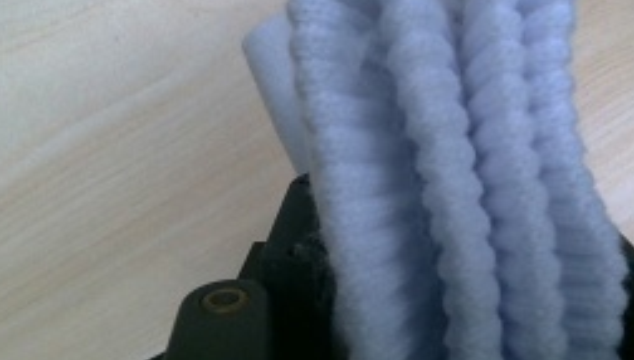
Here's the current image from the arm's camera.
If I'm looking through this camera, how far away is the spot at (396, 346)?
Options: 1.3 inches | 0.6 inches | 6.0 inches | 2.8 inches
2.8 inches

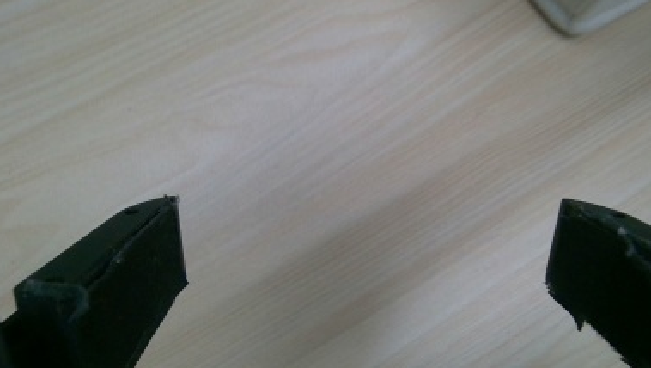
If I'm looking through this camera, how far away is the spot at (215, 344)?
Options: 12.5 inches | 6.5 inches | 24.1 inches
6.5 inches

